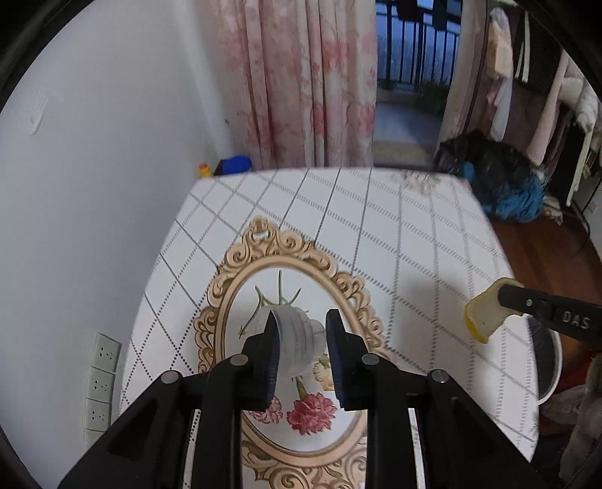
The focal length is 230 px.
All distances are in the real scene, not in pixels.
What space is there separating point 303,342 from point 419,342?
6.49 inches

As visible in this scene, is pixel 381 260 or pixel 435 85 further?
pixel 435 85

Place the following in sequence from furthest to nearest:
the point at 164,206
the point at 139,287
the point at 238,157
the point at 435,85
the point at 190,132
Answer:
the point at 435,85 > the point at 238,157 > the point at 190,132 > the point at 164,206 > the point at 139,287

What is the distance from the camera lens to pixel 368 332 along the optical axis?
9.35 inches

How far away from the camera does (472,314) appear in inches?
5.48

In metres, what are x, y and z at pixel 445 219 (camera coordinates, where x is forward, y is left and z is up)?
(0.324, -0.233, 0.060)

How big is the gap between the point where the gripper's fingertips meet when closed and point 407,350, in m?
0.161

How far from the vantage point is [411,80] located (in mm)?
1765

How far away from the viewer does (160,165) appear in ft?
2.112

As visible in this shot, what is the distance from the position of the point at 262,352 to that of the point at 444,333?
9.26 inches

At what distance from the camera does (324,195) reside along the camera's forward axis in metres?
0.371

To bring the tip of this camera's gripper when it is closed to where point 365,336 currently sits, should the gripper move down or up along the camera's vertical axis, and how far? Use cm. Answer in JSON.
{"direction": "down", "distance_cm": 5.3}

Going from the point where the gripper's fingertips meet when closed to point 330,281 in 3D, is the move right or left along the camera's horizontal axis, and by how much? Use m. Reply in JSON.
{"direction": "right", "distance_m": 0.033}

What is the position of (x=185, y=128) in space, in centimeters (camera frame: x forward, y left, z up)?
(76.7, 48.9, 53.1)

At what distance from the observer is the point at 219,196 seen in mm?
392

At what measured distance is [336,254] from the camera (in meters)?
0.300

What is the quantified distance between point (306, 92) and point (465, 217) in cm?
73.2

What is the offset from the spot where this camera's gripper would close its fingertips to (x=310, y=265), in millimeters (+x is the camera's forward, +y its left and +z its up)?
(163, -10, 22)

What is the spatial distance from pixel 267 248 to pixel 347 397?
0.870ft

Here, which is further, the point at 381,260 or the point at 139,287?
the point at 139,287

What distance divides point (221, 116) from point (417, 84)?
2.187 metres

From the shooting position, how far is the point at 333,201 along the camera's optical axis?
0.360 metres

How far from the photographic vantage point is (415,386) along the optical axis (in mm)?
64

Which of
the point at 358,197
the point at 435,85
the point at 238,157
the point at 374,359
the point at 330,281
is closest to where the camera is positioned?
the point at 374,359

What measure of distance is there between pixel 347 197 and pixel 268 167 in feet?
2.254

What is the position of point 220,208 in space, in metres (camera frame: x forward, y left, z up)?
(0.372, 0.141, 0.080)

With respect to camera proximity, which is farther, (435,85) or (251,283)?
(435,85)
